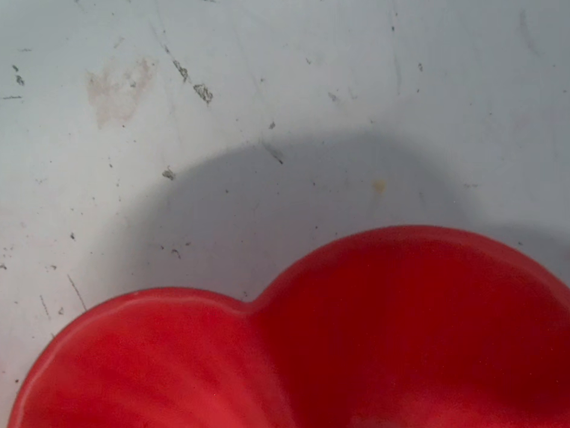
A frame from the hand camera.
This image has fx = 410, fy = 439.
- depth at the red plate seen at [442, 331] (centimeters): 11
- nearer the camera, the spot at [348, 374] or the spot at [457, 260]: spot at [457, 260]
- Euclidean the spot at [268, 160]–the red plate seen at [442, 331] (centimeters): 9
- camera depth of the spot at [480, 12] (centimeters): 16
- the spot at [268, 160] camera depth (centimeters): 16
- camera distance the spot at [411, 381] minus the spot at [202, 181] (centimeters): -4
